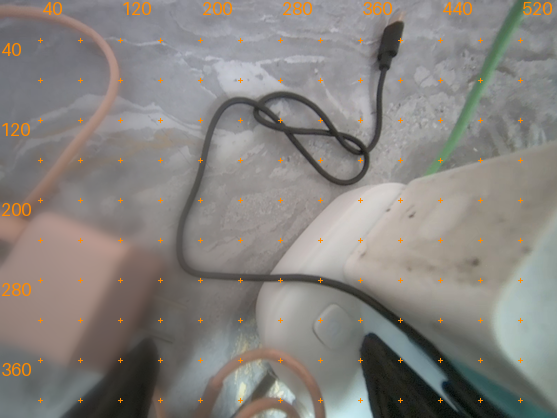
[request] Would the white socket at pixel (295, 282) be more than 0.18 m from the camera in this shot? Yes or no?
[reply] no
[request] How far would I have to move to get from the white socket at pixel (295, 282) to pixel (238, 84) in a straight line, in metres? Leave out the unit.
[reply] 0.095
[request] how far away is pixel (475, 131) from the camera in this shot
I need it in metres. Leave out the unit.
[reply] 0.162
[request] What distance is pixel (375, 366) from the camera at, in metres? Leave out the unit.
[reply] 0.084
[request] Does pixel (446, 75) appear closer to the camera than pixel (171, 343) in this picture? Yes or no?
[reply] no
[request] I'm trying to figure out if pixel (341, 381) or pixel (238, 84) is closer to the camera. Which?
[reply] pixel (341, 381)
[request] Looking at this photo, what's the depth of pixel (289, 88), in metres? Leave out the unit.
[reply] 0.128
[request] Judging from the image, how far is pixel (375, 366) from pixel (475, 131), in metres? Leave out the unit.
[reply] 0.155
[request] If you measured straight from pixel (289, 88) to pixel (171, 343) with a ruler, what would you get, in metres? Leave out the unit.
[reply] 0.135
